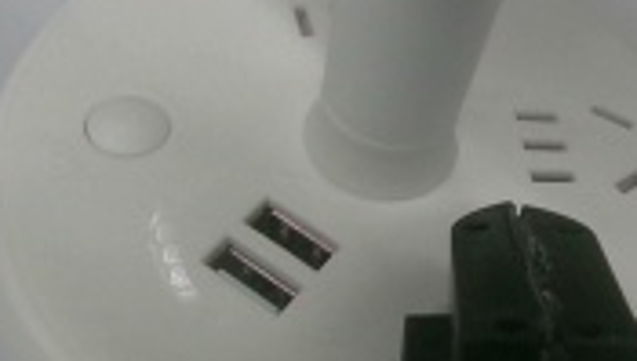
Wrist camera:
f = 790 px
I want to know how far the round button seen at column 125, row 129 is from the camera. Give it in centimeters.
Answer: Roughly 12.4cm from the viewpoint.
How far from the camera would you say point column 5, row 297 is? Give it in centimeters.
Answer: Estimated at 10.8cm.
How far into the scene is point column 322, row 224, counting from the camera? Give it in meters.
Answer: About 0.116m.
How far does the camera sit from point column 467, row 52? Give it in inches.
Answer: Its depth is about 4.0in.
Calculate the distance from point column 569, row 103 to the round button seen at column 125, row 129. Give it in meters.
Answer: About 0.074m, straight-line.
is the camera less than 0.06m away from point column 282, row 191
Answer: No.
